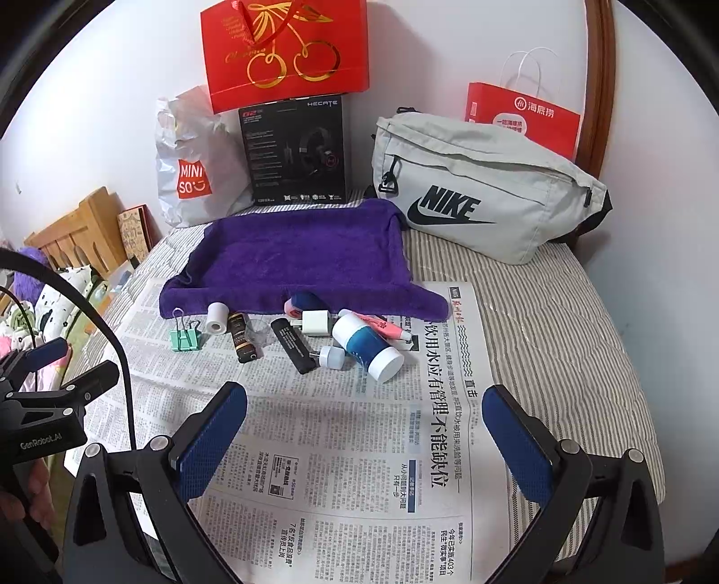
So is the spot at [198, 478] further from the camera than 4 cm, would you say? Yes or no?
yes
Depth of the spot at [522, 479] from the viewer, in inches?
2.6 in
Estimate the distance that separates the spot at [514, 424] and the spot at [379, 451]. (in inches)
6.7 in
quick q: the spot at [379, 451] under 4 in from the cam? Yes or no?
no
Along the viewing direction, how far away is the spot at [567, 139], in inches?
14.6 in
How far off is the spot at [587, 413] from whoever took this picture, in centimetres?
22.3 cm
